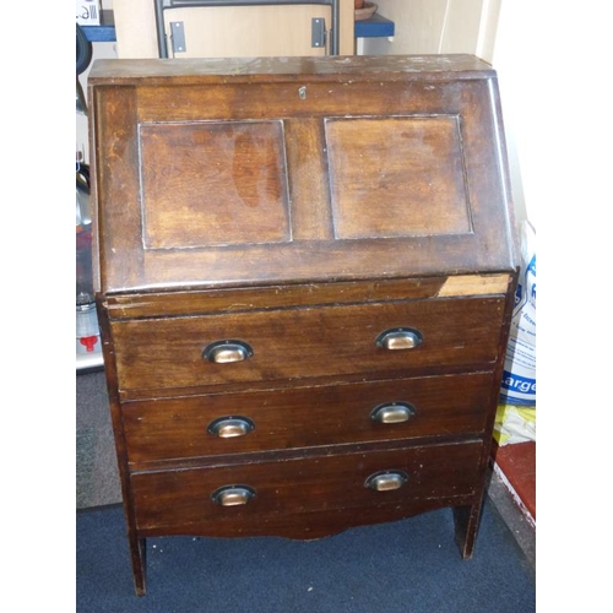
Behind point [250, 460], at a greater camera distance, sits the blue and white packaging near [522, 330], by 1.3 feet.
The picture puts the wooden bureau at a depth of 6.2 feet.
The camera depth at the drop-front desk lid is 6.2 feet.
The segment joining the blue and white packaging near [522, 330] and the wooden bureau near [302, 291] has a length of 2.5 feet.
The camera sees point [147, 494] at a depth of 6.8 feet.
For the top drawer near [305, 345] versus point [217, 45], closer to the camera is the top drawer near [305, 345].
